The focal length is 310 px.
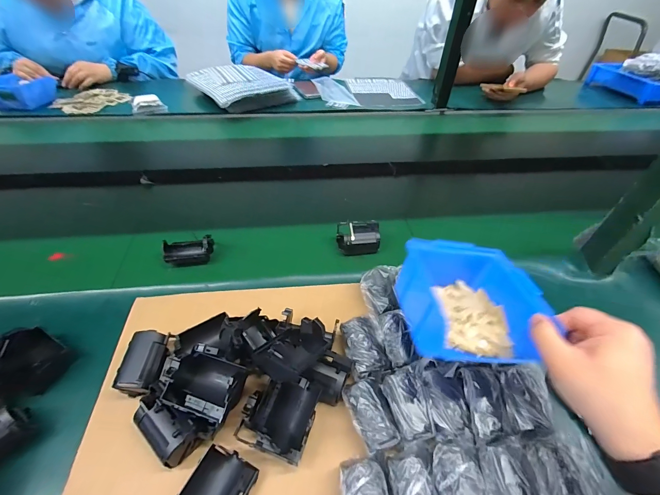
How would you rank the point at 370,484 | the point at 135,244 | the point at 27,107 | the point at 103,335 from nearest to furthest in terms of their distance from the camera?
1. the point at 370,484
2. the point at 103,335
3. the point at 135,244
4. the point at 27,107

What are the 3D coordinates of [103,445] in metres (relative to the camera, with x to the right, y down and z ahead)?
(-0.234, 0.205, 0.321)

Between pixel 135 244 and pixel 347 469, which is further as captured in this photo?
pixel 135 244

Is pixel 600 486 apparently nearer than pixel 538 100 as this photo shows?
Yes

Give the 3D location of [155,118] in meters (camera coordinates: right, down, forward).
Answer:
(-0.499, -0.368, 0.888)

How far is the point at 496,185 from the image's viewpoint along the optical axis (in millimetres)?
1026

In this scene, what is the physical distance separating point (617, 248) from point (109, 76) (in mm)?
1497

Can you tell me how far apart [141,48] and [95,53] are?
151 millimetres

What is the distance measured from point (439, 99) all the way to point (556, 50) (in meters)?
0.580

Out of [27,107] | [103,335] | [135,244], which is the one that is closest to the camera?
[103,335]

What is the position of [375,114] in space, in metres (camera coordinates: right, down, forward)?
(0.140, -0.414, 0.966)

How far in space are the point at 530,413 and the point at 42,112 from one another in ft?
4.427

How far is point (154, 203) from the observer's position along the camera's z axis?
27.33 inches

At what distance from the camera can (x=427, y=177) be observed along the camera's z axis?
3.663 ft

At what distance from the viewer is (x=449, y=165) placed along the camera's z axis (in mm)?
1023

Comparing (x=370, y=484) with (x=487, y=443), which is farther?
(x=487, y=443)

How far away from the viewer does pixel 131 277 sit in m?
0.496

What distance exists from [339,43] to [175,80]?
2.328 ft

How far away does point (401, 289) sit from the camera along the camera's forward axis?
0.355m

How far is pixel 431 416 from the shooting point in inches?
12.56

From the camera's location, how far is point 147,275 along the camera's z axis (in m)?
0.495

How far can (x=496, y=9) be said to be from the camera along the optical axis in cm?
101.6

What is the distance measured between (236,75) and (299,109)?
0.221 metres
